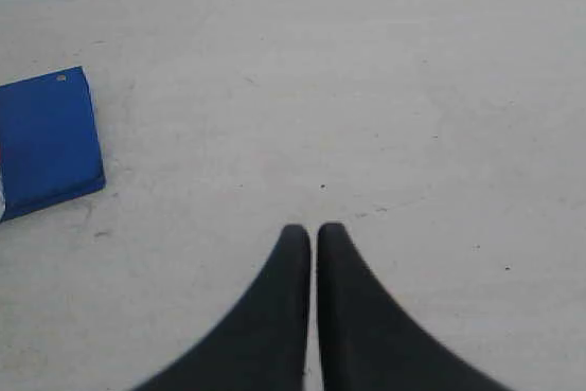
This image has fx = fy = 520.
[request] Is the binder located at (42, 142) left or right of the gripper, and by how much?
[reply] left: 20.9 centimeters
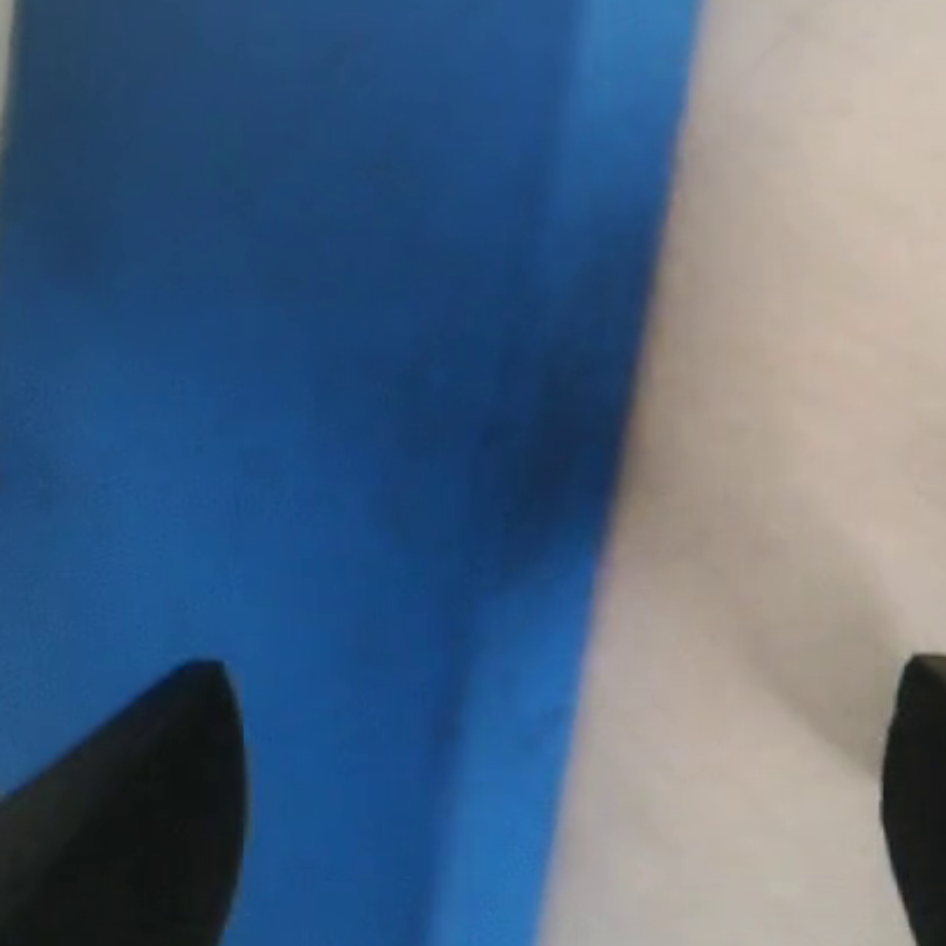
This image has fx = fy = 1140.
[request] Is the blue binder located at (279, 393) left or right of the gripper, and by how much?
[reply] left: 4.4 centimeters
